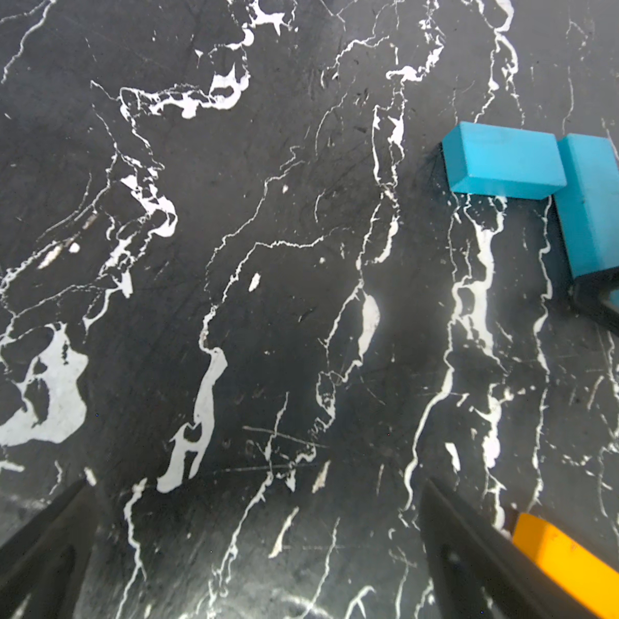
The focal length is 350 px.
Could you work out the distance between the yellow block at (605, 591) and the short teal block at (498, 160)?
Roughly 17.7 cm.
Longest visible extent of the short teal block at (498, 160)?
Roughly 6.3 cm.
